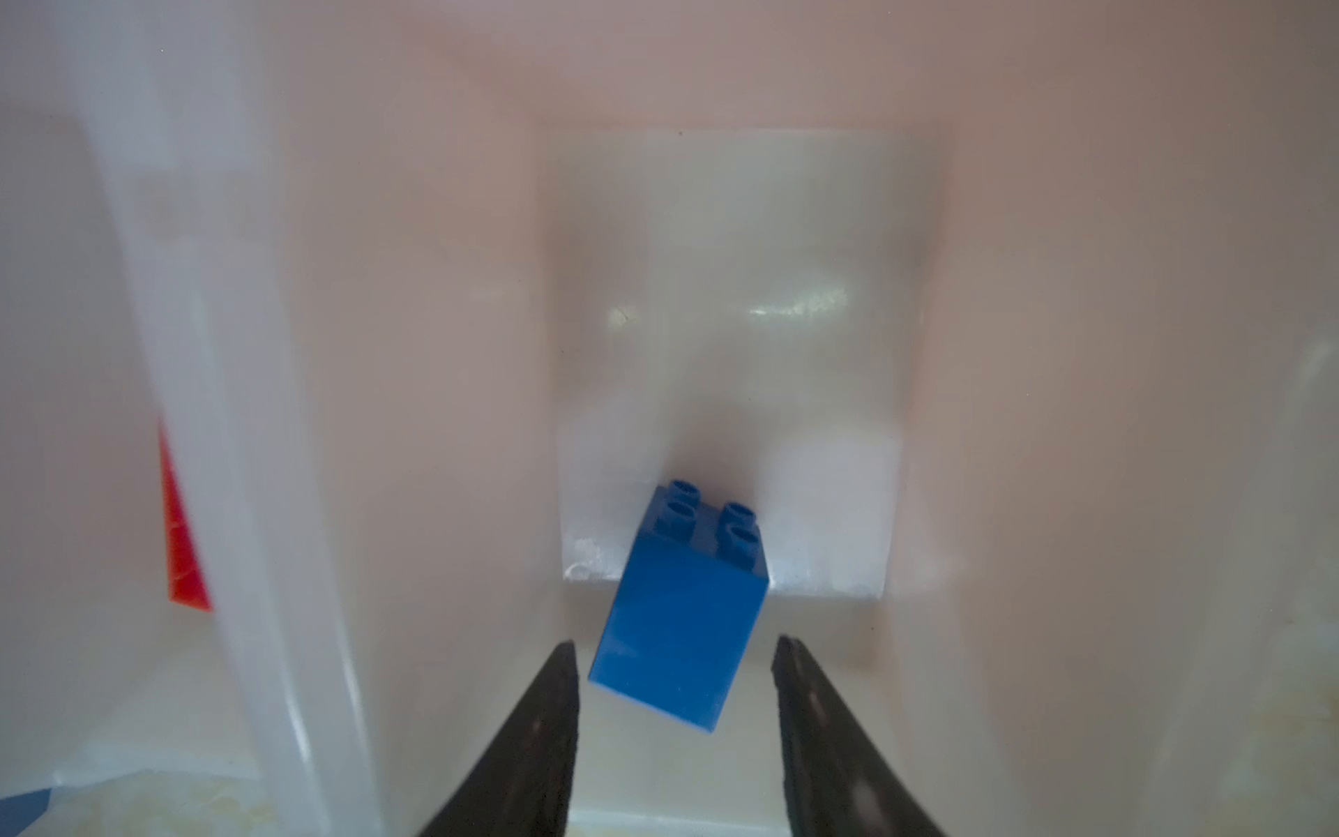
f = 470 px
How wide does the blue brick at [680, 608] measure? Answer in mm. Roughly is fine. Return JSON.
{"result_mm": 32}

